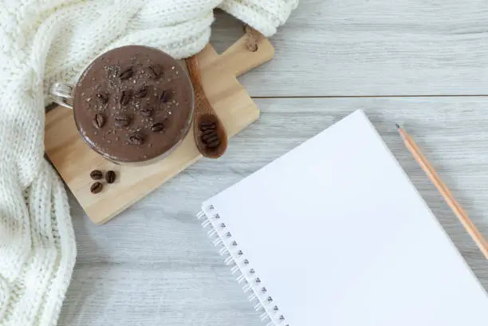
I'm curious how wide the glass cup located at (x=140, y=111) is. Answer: Measured across, the glass cup located at (x=140, y=111) comes to 3.6 in.
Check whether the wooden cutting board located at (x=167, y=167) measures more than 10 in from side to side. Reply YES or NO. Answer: NO
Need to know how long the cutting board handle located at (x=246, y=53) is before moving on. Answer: A ruler laid along the cutting board handle located at (x=246, y=53) would read about 1.8 in.
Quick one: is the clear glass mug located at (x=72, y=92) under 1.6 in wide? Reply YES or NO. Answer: NO
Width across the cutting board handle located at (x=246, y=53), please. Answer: To grasp the cutting board handle located at (x=246, y=53), the gripper must open about 1.1 in.
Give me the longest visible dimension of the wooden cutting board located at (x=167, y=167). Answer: The length of the wooden cutting board located at (x=167, y=167) is about 7.9 in.
